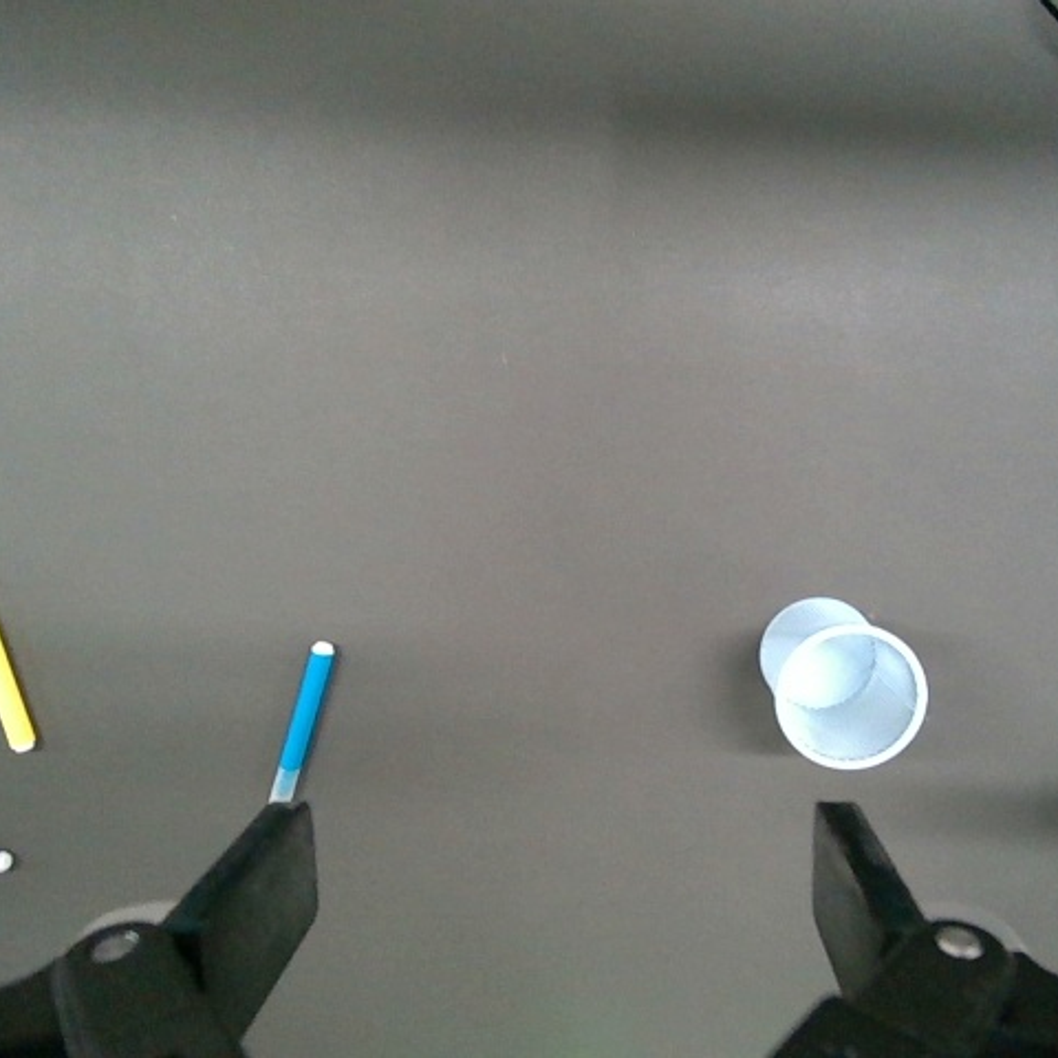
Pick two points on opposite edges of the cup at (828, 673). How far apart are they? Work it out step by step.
Physical span ≈ 12.2 cm
Edge pixels: (773, 619), (903, 748)
Apparent span = √((903 - 773)² + (748 - 619)²) = 183 px
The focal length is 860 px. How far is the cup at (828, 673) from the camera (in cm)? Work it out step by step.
Distance from the camera = focal length × physical span / apparent span = 860 × 12.2 / 183 = 57.3 cm
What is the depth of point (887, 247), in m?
0.56
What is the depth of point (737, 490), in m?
0.59
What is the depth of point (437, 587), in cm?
60.3
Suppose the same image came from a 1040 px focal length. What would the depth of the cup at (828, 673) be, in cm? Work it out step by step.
Distance from the camera = focal length × physical span / apparent span = 1040 × 12.2 / 183 = 69.3 cm
